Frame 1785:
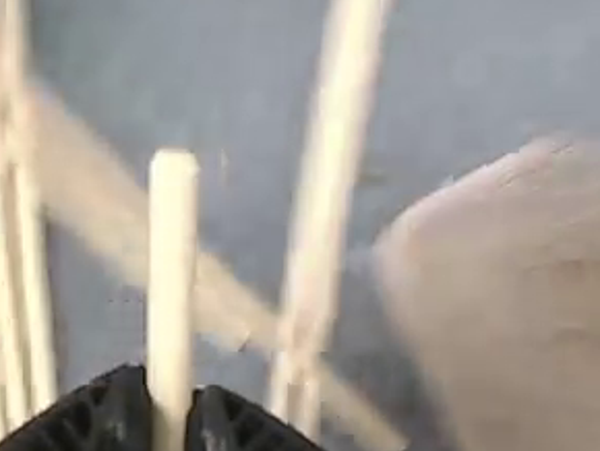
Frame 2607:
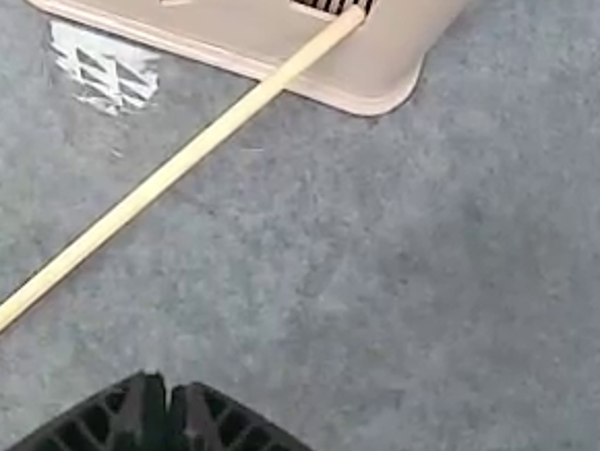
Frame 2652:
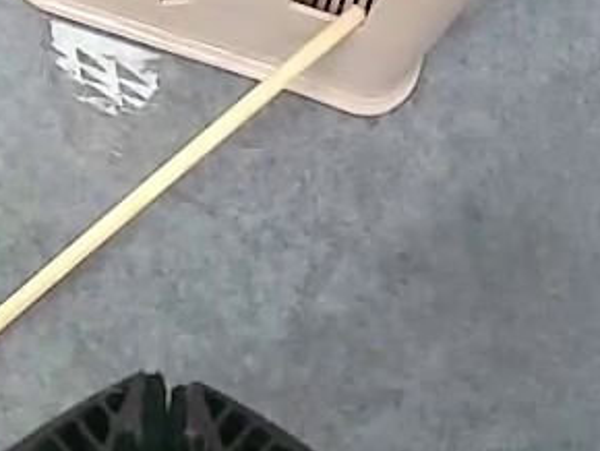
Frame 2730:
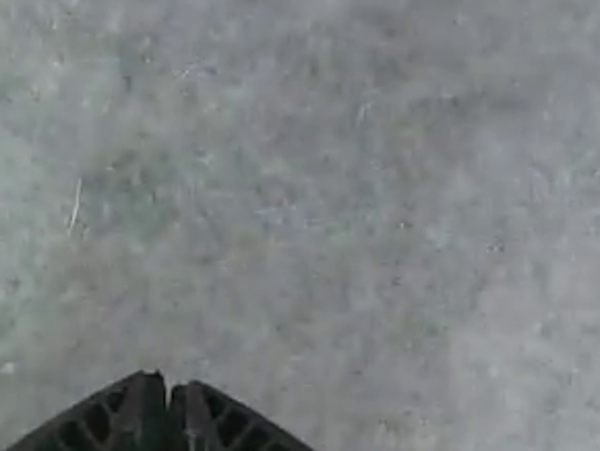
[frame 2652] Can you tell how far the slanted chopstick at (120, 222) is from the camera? 0.289 meters
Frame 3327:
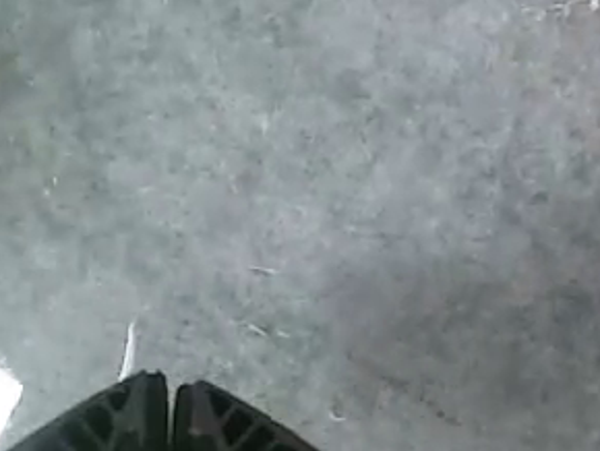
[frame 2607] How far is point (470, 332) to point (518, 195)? 0.051 meters
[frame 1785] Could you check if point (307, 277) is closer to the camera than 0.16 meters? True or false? false
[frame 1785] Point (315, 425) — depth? 0.260 meters
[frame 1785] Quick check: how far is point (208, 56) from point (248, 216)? 0.044 meters
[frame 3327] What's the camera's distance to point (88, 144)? 0.173 meters
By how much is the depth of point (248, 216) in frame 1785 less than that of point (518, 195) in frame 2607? 0.070 meters
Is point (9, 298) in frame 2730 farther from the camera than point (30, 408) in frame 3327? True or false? true
